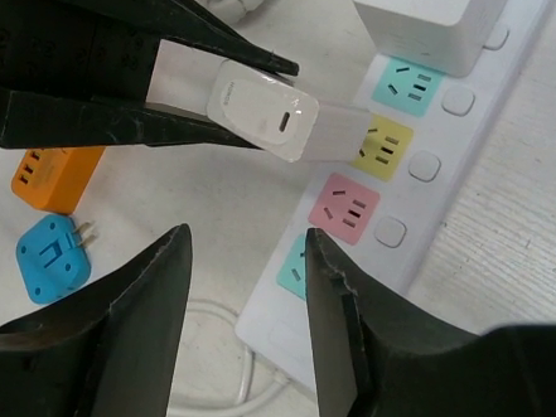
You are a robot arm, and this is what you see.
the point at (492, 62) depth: 0.28 meters.
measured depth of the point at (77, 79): 0.21 meters.
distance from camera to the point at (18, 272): 0.43 meters.
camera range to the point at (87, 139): 0.20 meters.
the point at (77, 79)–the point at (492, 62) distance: 0.22 meters.
